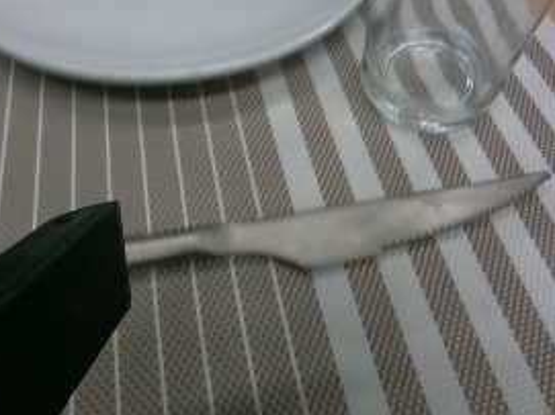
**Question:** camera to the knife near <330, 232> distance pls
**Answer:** The depth is 15.0 cm.

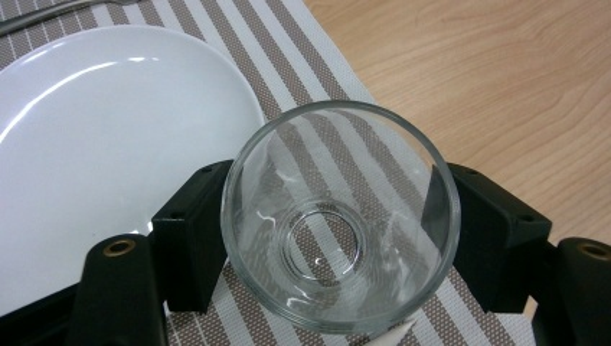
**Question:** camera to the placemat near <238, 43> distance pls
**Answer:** The depth is 23.7 cm.

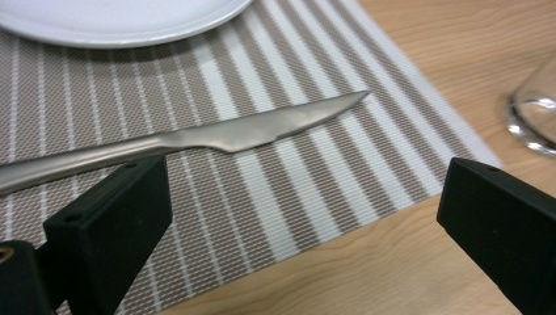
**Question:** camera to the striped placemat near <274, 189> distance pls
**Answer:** The depth is 14.5 cm.

